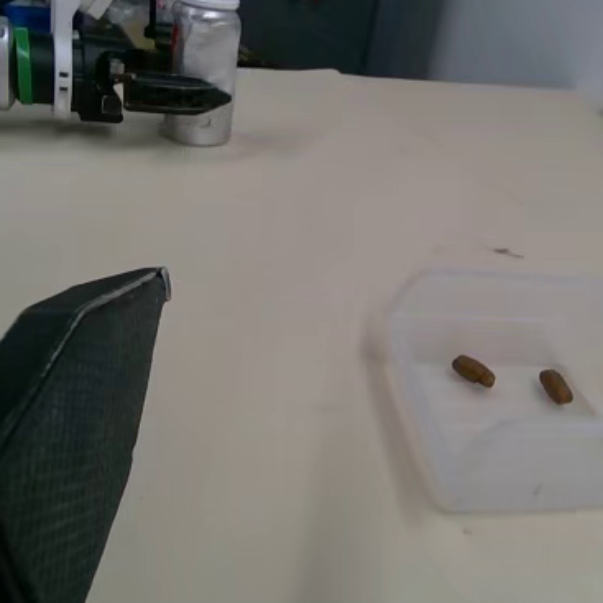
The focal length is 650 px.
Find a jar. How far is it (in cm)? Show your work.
Pixel: (207, 27)
Endpoints: (173, 63), (235, 68)
Size in the image = sqrt((235 - 173)^2 + (68 - 63)^2) = 62 px
True size ≈ 4.5 cm
Distance = focal length * true size / size in the image = 650 * 4.5 / 62 = 47.2 cm
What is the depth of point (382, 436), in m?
0.265
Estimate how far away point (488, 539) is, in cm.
22.9
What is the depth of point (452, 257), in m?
0.417
